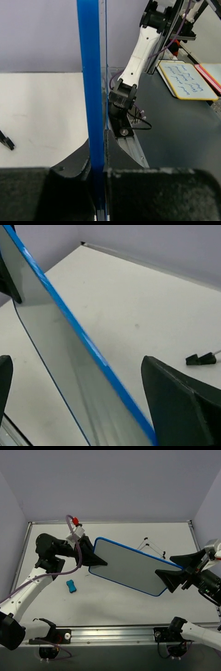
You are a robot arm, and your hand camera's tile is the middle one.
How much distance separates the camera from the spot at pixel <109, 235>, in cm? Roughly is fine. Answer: ~101 centimeters
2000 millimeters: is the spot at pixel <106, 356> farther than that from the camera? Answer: no
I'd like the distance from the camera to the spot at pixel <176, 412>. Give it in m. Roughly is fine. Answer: ~0.10 meters
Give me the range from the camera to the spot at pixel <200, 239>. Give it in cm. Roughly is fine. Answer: ~78 centimeters
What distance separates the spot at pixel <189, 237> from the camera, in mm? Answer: ~801 millimeters
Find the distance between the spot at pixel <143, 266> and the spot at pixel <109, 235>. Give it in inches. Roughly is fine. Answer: ~8 inches
